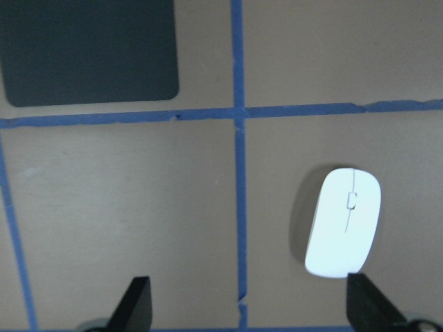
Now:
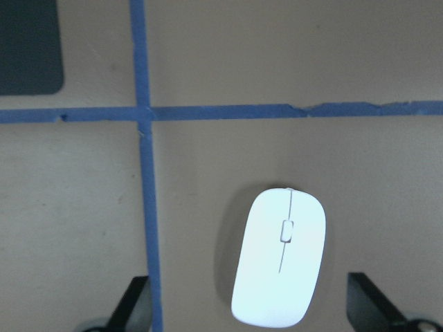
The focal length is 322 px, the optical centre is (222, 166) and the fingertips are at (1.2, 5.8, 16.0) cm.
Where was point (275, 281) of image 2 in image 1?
[342, 240]
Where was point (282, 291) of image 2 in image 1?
[347, 248]
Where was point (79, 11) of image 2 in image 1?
[193, 36]
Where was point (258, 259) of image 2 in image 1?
[329, 222]
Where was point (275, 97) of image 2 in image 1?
[341, 98]
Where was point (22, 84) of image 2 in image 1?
[148, 92]
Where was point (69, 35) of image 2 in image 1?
[184, 55]
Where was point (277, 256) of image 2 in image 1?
[343, 220]
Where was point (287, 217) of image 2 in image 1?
[351, 190]
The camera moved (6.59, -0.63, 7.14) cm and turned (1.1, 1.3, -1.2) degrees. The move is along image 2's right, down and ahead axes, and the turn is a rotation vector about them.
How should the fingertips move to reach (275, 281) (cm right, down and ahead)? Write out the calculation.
Same point in image 1: (342, 240)
Lens distortion: small
With the camera's turn undone = (342, 240) rotated by (-1.1, -1.3, 1.2) degrees = (333, 248)
Shift in x = 333 - 275 = 58 px
Pixels from centre = 333 - 222 = 111 px
Depth = (focal length · move right - pixels from centre · move ahead) / shift = (322 · 6.59 - 111 · 7.14) / 58 = (2121.98 - 792.54) / 58 = 1329.44 / 58 = 22.9 cm
Right of the camera = (x - centre x) · depth / focal length = (275 - 222) · 22.9 / 322 = 3.8 cm
Down from the camera = (y - centre y) · depth / focal length = (281 - 166) · 22.9 / 322 = 8.2 cm
Offset = (right, down, depth) - fingertips = (3.8, 8.2, 22.9) - (1.2, 5.8, 16.0) = (2.6, 2.4, 6.9) cm
Between the fingers? no
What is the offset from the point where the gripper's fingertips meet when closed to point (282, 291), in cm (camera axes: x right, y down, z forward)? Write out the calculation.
Same point in image 1: (347, 248)
Lens distortion: small
With the camera's turn undone = (347, 248) rotated by (-1.1, -1.3, 1.2) degrees = (337, 256)
Shift in x = 337 - 282 = 55 px
Pixels from centre = 337 - 222 = 115 px
Depth = (focal length · move right - pixels from centre · move ahead) / shift = (322 · 6.59 - 115 · 7.14) / 55 = (2121.98 - 821.1) / 55 = 1300.88 / 55 = 23.7 cm
Right of the camera = (x - centre x) · depth / focal length = (282 - 222) · 23.7 / 322 = 4.4 cm
Down from the camera = (y - centre y) · depth / focal length = (291 - 166) · 23.7 / 322 = 9.2 cm
Offset = (right, down, depth) - fingertips = (4.4, 9.2, 23.7) - (1.2, 5.8, 16.0) = (3.2, 3.4, 7.7) cm
Between the fingers? no
